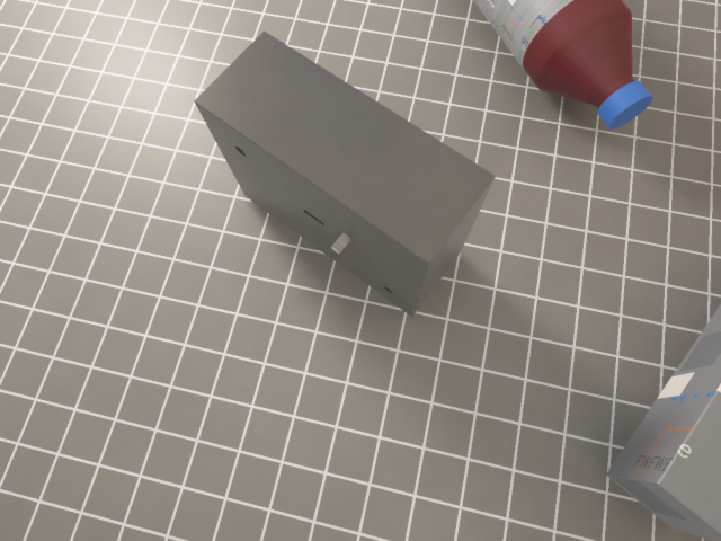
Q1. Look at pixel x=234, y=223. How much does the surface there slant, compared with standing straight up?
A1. 90°

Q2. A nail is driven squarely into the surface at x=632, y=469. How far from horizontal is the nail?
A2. 0°

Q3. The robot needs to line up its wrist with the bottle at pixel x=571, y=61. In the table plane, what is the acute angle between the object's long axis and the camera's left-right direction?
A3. 64°

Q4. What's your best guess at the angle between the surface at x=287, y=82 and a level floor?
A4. 0°

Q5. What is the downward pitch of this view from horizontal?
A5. 72°

